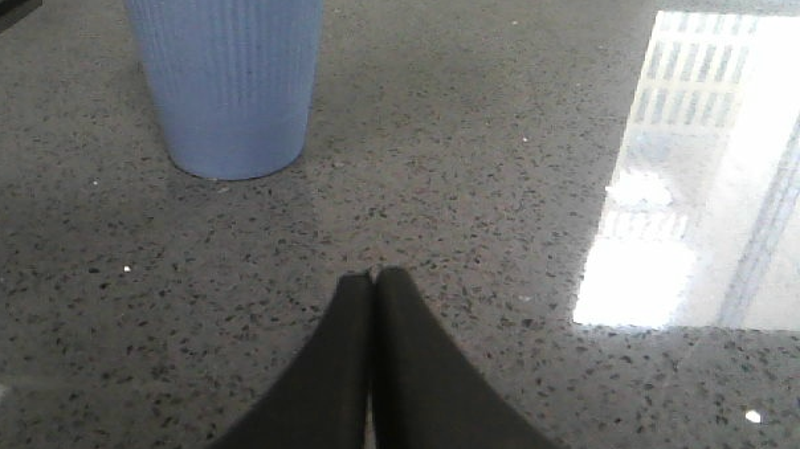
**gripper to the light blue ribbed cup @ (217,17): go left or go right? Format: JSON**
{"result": "left"}

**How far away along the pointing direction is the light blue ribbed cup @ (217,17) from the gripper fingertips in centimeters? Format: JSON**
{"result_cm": 11.7}

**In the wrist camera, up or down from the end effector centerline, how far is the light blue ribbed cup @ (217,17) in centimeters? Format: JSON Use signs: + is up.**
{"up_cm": 3.4}

